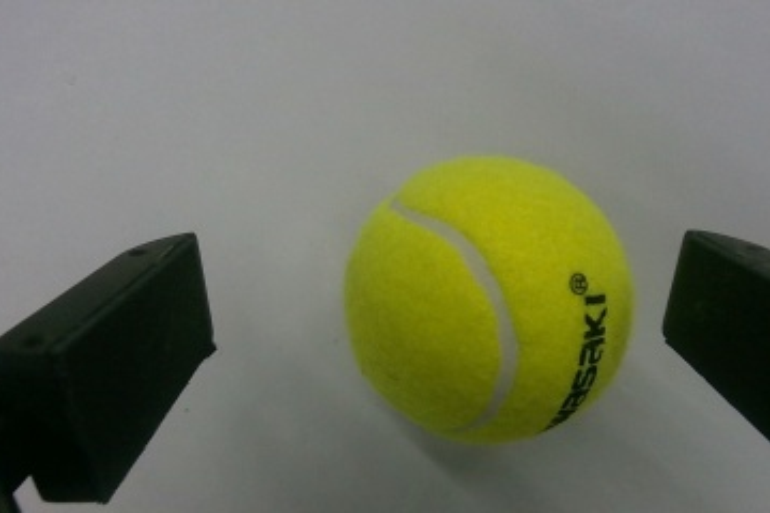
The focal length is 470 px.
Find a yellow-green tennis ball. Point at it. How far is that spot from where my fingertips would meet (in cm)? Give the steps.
Where the fingertips would meet: at (440, 283), depth ≈ 11.2 cm
Yellow-green tennis ball: at (488, 278), depth ≈ 8.4 cm
Forward = object depth − fingertip depth = 8.4 − 11.2 = -2.8 cm
Right of the fingertips ≈ 0.7 cm
Down from the fingertips ≈ -0.2 cm
Distance = √(forward² + right² + down²) = √((-2.8)² + 0.7² + (-0.2)²) = 2.9 cm
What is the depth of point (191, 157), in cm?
17.3
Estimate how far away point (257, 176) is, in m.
0.17
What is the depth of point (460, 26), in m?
0.17
